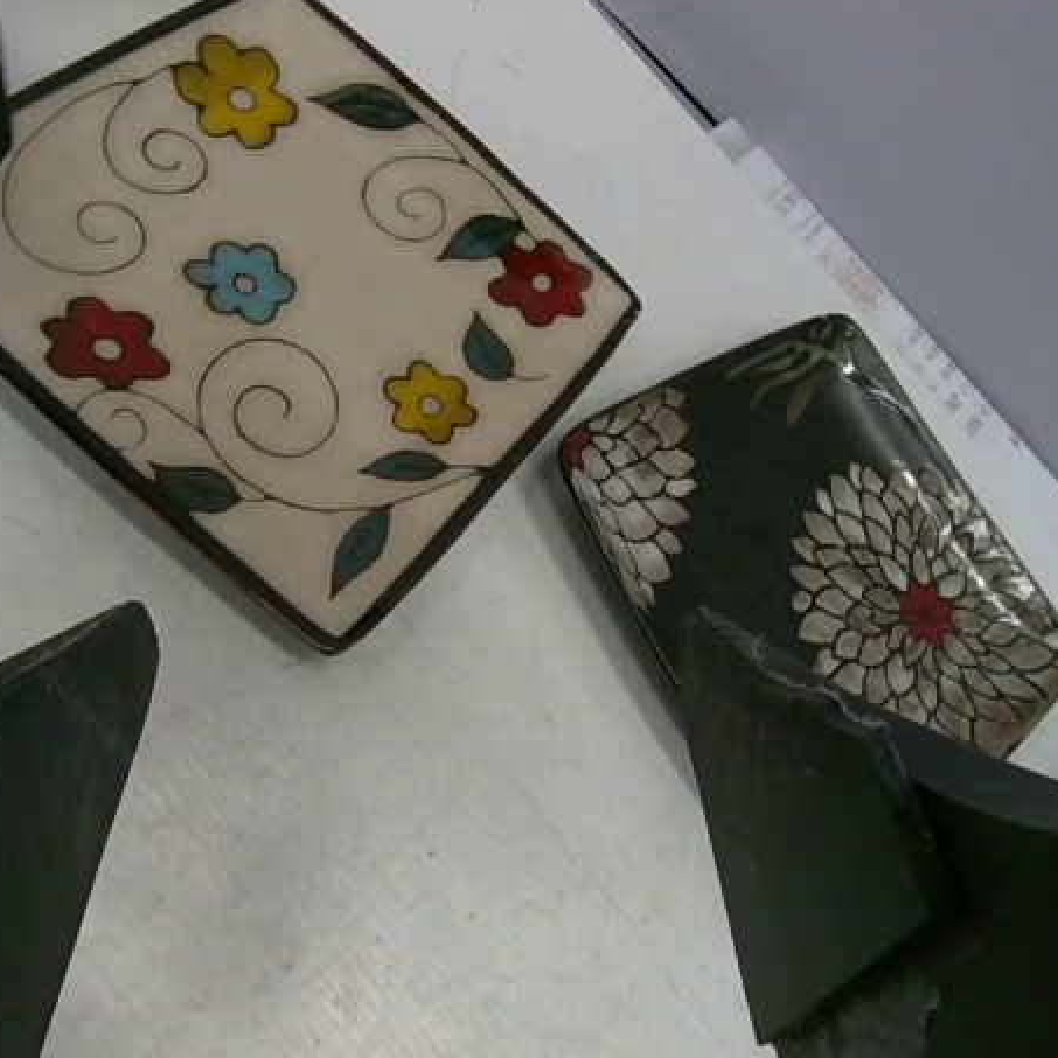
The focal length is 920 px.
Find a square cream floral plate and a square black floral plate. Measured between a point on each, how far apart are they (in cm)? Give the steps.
Square cream floral plate: at (241, 258), depth ≈ 33.2 cm
Square black floral plate: at (774, 491), depth ≈ 38.6 cm
Gap across the image ≈ 22.8 cm
Depth gap = 38.6 - 33.2 = 5.4 cm
Straight-line distance = √(gap across the image² + depth gap²) = √(22.8² + 5.4²) = 23.4 cm
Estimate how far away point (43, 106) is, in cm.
31.5
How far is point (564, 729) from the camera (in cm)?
32.1
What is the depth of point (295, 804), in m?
0.280
